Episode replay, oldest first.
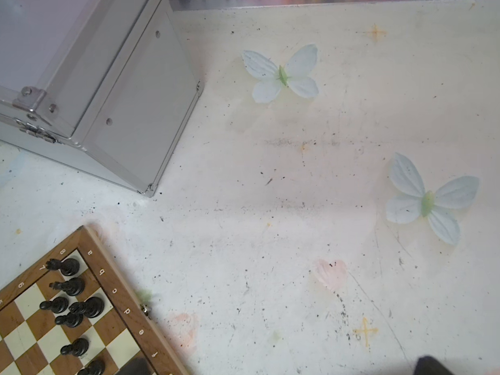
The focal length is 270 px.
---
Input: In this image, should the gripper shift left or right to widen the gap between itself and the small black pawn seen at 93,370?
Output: right
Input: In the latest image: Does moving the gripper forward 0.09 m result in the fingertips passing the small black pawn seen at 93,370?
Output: no
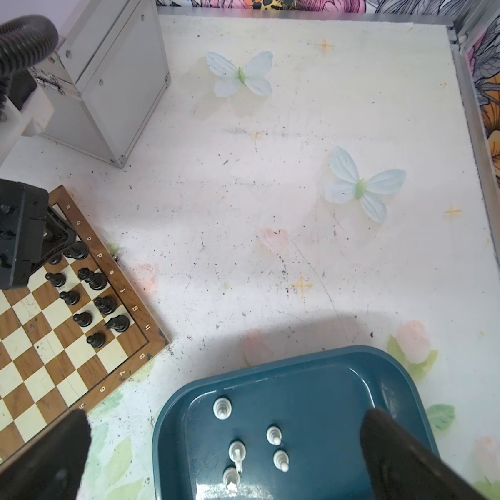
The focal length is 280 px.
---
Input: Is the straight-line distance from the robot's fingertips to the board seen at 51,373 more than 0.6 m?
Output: no
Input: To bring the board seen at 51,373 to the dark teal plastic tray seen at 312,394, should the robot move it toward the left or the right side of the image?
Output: right
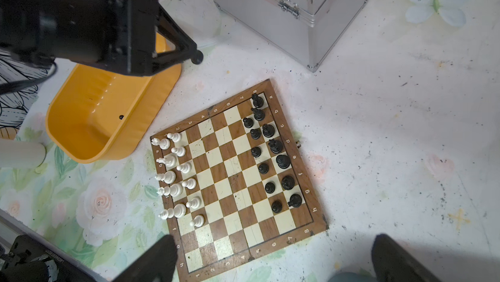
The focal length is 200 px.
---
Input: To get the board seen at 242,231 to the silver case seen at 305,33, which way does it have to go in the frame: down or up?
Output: up
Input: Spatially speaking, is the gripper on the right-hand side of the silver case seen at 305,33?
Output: no
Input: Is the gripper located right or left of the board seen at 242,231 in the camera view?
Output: right
